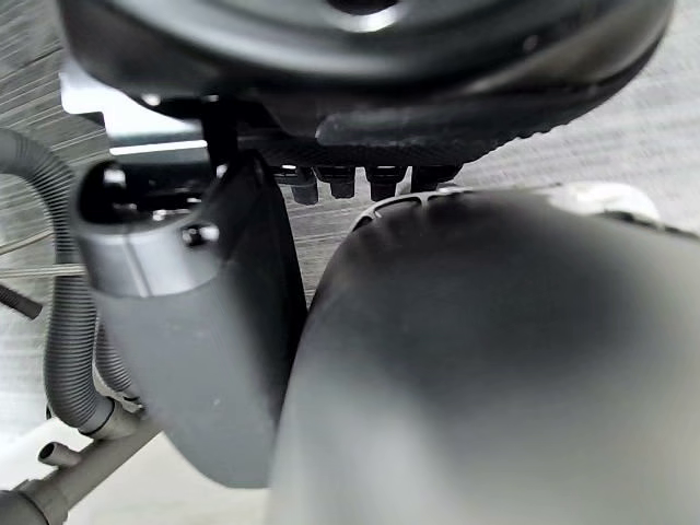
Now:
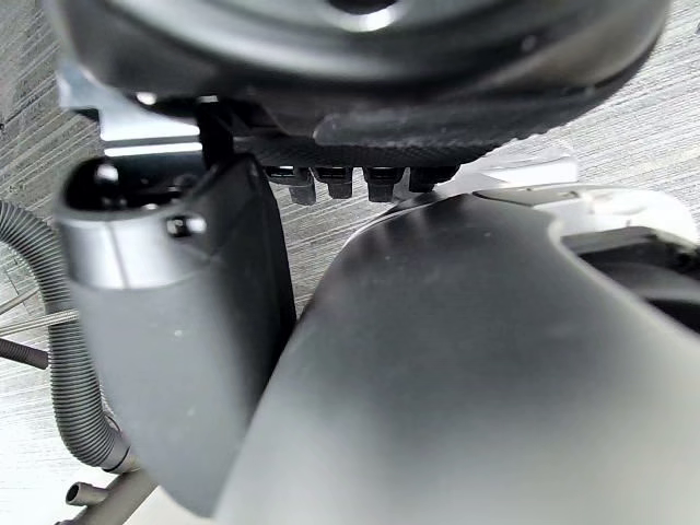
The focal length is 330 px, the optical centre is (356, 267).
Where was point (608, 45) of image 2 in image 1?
on the gripper
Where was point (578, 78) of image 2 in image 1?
on the gripper
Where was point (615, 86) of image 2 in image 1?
on the gripper
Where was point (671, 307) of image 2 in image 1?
out of view
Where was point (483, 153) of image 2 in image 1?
on the gripper
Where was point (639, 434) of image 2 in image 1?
out of view
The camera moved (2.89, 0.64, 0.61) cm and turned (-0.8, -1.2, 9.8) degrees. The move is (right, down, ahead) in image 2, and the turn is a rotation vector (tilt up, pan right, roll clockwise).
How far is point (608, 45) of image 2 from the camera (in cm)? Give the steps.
Same point in image 1: it moves with the camera, so can't triangulate
Depth ≈ 4.5 cm
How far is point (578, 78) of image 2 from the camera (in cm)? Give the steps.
Same point in image 1: it moves with the camera, so can't triangulate
Depth ≈ 4.9 cm
